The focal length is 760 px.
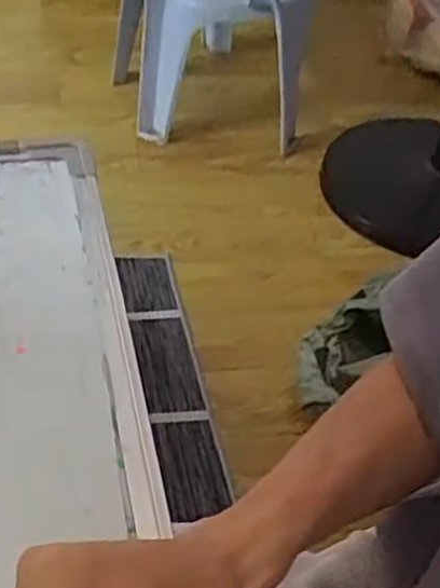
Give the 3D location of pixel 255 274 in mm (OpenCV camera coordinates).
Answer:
(55, -27, 1311)

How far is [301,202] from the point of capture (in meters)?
1.468

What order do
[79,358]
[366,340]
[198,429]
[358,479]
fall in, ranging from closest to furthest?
[358,479] < [79,358] < [366,340] < [198,429]

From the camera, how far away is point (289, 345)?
3.877 feet

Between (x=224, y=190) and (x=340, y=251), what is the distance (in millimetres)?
243

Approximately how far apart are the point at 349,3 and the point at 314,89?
0.228 metres

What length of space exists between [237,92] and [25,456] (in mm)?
1369

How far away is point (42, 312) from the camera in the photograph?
0.463m

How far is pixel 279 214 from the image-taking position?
4.723 ft

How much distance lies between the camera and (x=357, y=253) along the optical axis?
137.0 centimetres

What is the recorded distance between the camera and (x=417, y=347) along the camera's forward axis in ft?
1.399

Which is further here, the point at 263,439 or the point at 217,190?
the point at 217,190

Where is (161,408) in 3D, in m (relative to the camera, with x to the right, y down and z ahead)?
(-0.084, 0.162, 1.071)

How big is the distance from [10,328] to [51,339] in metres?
0.025

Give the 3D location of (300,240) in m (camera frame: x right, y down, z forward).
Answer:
(0.136, -0.087, 1.390)

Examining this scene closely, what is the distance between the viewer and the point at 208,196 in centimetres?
142.9

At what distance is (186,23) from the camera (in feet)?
4.762

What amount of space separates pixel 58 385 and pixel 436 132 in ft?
4.118

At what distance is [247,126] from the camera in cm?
160.1

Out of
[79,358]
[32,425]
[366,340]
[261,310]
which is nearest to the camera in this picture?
[32,425]

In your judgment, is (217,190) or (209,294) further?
(217,190)

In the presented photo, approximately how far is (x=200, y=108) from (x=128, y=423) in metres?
1.266

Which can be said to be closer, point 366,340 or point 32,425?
point 32,425
